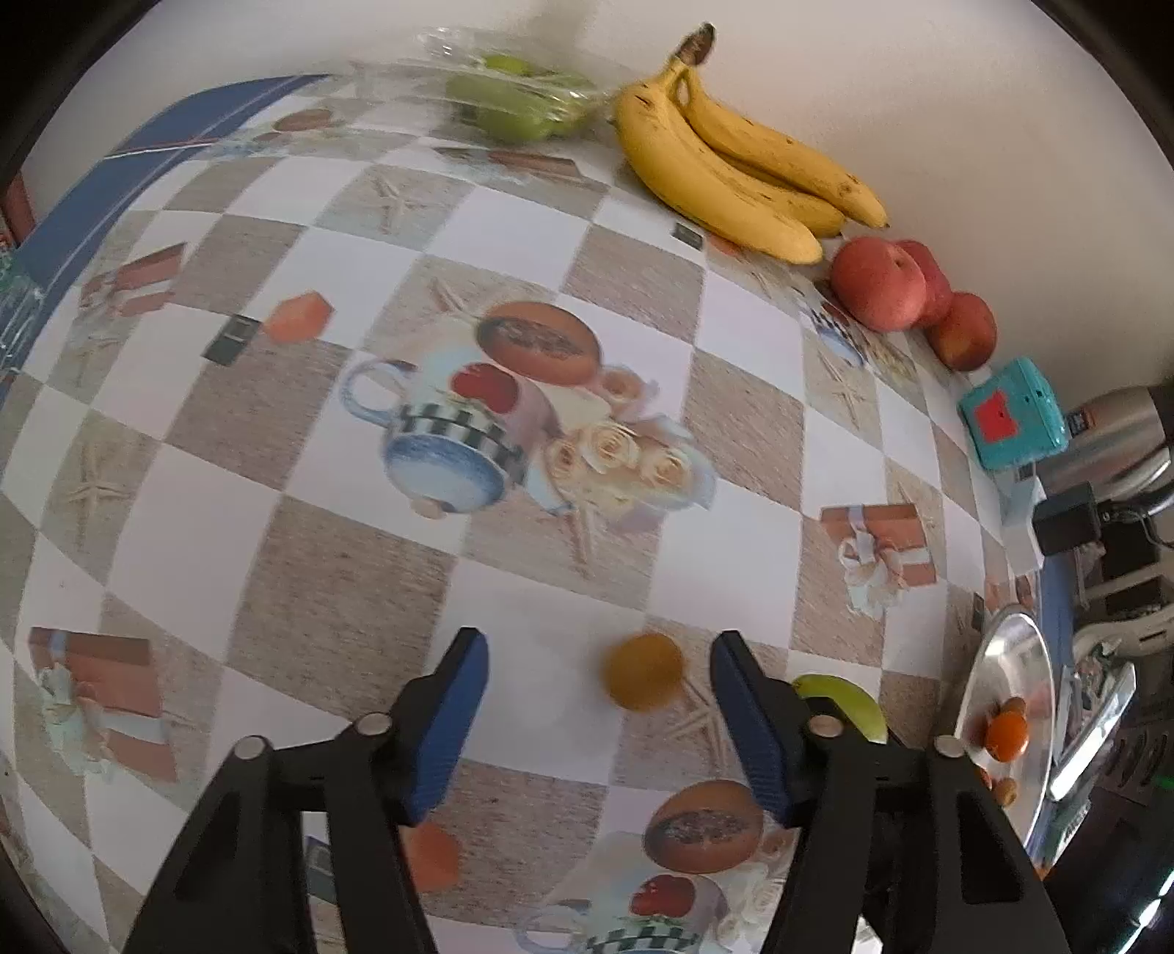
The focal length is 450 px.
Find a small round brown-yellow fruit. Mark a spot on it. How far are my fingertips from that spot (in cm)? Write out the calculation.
Where the fingertips would meet: pixel (593, 634), depth ≈ 13.1 cm
Small round brown-yellow fruit: pixel (646, 667), depth ≈ 13.7 cm
Forward = object depth − fingertip depth = 13.7 − 13.1 = 0.6 cm
Right of the fingertips ≈ 1.7 cm
Down from the fingertips ≈ 1.3 cm
Total distance = √(forward² + right² + down²) = √(0.6² + 1.7² + 1.3²) = 2.2 cm
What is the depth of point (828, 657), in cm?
17.2
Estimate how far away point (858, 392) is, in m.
0.232
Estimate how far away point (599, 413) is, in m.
0.171
